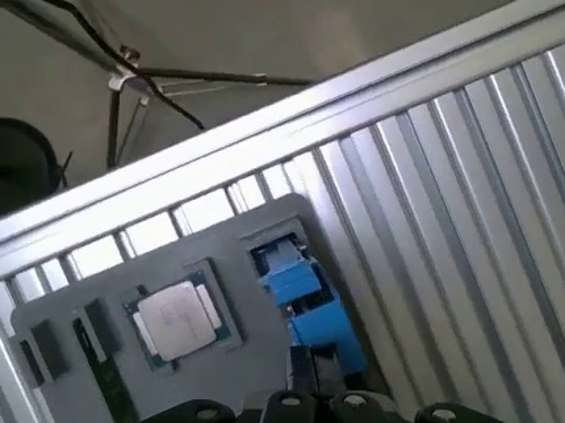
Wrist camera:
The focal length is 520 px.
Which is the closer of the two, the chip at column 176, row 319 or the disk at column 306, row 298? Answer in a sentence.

Comparing how far the chip at column 176, row 319 and the disk at column 306, row 298 are from the camera, the nearer is the disk.

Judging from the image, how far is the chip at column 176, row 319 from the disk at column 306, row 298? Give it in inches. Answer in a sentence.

Between the chip at column 176, row 319 and the disk at column 306, row 298, the distance is 5.7in.

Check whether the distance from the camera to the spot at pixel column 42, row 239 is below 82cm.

Yes

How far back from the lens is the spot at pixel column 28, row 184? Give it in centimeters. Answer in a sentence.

The range from the camera to the spot at pixel column 28, row 184 is 106.1cm.

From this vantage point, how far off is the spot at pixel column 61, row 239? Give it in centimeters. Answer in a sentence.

Seen from the camera, the spot at pixel column 61, row 239 lies at a depth of 33.3cm.

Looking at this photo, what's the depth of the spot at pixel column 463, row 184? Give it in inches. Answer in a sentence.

Measured from the camera, the spot at pixel column 463, row 184 is 13.5in away.

